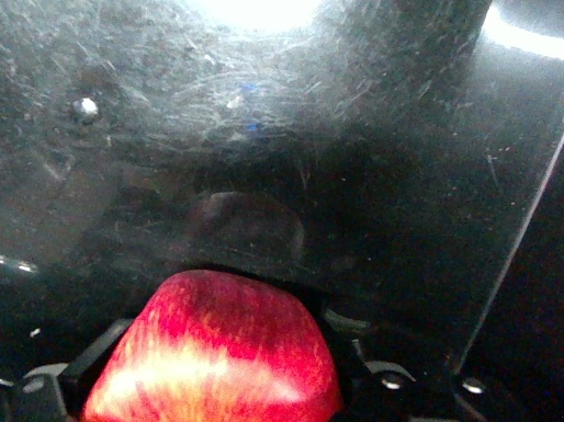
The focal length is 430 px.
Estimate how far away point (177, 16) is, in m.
0.127
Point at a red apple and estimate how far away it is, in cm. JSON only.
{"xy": [223, 350], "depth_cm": 9.6}
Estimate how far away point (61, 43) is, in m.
0.131
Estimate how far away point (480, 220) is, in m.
0.139
